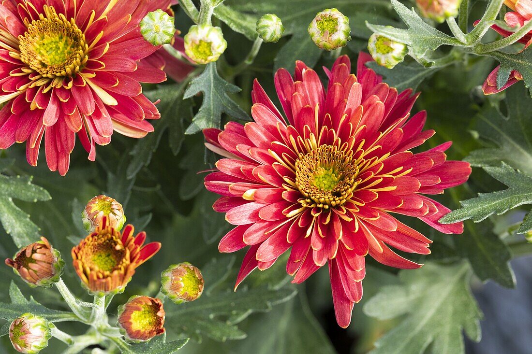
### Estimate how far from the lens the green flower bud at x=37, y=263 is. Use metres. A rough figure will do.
0.17

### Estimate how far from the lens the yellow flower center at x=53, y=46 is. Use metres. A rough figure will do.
0.19

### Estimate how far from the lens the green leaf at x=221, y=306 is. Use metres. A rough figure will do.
0.21

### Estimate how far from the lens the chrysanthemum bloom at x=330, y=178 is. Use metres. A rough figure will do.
0.19

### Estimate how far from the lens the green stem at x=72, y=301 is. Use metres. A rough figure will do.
0.18

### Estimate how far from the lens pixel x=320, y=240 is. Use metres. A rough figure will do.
0.17

